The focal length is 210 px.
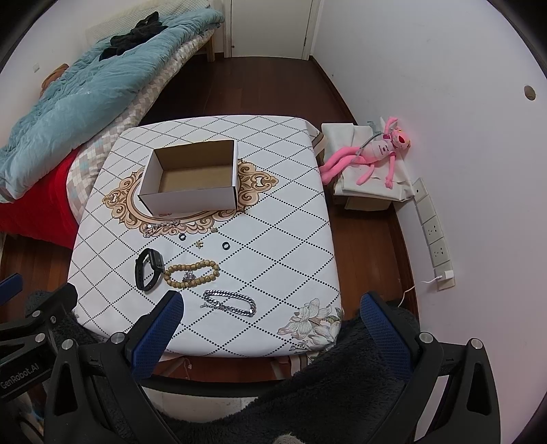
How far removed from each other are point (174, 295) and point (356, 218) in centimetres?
94.1

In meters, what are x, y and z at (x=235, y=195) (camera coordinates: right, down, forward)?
(-0.061, -0.063, 0.350)

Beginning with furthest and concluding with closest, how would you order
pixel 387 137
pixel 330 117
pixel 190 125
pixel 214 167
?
pixel 330 117
pixel 387 137
pixel 190 125
pixel 214 167

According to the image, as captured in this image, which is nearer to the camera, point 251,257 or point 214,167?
point 251,257

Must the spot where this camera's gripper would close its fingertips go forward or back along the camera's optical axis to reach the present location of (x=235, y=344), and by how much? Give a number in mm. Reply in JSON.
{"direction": "forward", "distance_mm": 165}

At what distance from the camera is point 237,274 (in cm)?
34.3

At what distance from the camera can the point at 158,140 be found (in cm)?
46.3

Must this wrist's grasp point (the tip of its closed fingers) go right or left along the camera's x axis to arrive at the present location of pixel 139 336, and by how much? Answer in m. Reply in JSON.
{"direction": "left", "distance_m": 0.054}

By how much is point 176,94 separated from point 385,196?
5.345 ft

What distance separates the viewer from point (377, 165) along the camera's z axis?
2.703 ft

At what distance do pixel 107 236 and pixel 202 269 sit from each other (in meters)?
0.23

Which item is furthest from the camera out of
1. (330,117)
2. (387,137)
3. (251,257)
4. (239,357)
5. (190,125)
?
(330,117)

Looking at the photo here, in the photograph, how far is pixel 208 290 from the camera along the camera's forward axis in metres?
0.32

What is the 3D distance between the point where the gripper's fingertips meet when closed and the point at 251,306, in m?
0.21

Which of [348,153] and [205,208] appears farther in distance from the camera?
[348,153]

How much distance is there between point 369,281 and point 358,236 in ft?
0.69

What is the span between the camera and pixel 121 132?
494 mm

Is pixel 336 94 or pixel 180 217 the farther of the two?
pixel 336 94

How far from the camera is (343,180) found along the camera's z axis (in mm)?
757

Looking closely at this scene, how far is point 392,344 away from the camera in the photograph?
0.07 meters

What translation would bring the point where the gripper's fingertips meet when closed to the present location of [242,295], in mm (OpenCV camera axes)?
(-48, 65, 197)

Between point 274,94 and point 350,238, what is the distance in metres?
1.20

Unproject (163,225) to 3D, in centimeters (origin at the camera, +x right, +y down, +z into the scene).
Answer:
(-20.6, -1.4, 36.6)

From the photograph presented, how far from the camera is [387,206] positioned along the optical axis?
834 millimetres

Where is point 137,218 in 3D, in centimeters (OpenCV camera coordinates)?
(-27.5, -2.9, 36.8)

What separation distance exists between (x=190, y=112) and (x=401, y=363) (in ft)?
5.00

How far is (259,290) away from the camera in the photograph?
335 mm
